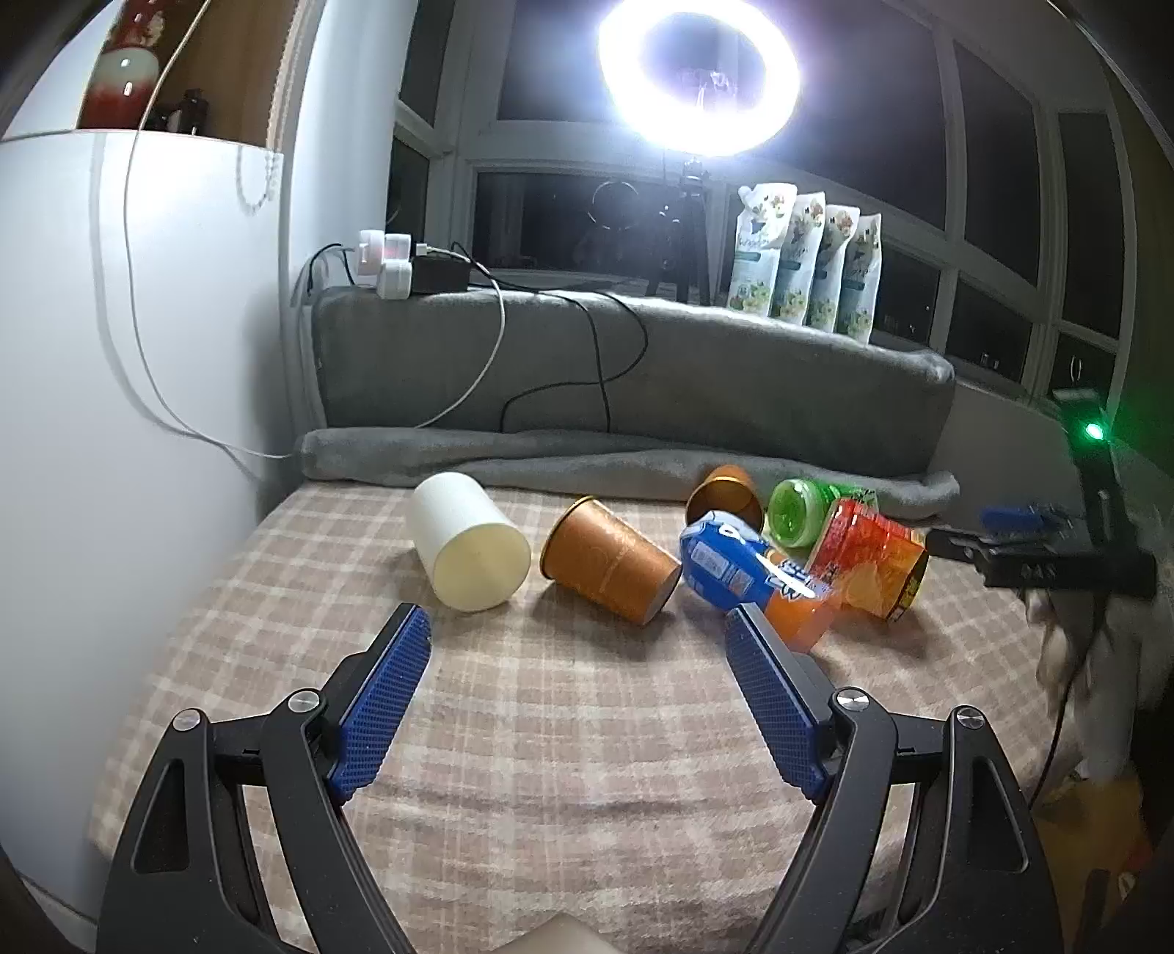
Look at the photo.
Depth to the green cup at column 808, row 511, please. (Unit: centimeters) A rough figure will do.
Roughly 38 cm.

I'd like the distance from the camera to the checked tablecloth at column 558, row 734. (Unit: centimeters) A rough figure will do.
Roughly 23 cm.

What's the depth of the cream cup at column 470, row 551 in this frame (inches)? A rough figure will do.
Roughly 11 in.

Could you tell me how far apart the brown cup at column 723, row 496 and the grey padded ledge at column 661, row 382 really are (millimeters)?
Roughly 150 mm.

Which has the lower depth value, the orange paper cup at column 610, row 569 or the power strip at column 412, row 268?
The orange paper cup.

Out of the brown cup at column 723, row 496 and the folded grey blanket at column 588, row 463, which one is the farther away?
The folded grey blanket.

